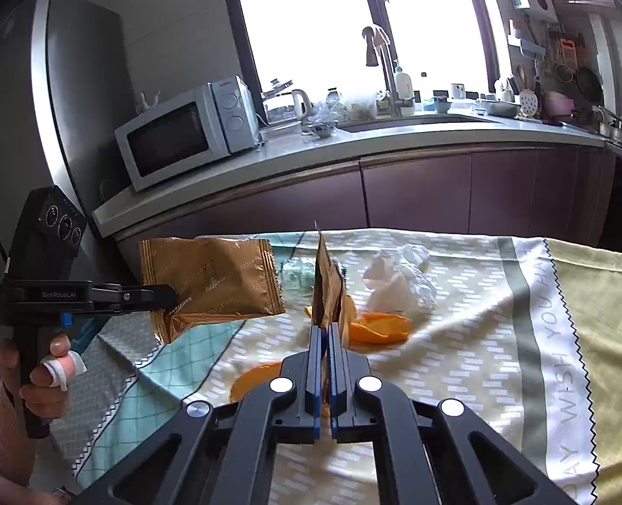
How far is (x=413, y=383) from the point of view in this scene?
6.83 inches

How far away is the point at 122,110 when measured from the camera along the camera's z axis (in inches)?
30.34

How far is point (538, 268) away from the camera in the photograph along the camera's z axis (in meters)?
0.217

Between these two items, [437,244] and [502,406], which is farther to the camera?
[437,244]

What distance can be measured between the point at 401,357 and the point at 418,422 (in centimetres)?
13.7

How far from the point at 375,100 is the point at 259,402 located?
3.788 ft

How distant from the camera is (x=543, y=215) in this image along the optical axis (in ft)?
2.476

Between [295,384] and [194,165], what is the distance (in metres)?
0.822

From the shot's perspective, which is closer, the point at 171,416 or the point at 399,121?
the point at 171,416

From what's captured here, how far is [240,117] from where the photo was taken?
0.709 m

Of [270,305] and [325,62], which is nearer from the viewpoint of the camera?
[270,305]

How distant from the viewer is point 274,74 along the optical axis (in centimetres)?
104.0

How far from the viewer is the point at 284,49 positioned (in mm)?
982

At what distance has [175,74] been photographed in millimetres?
860

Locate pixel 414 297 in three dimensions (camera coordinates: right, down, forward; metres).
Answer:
(0.096, 0.041, 0.231)

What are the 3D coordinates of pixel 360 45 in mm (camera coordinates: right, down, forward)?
(226, -1016, 990)

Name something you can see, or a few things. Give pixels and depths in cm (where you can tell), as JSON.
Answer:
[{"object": "pale counter", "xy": [363, 146], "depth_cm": 59.7}, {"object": "steel fridge", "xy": [13, 112]}, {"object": "patterned cloth", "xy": [532, 315], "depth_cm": 18.3}, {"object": "white microwave", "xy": [181, 138], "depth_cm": 70.0}, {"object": "crumpled white tissue", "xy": [395, 282], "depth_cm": 23.7}]

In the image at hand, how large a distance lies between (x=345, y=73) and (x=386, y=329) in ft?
4.149
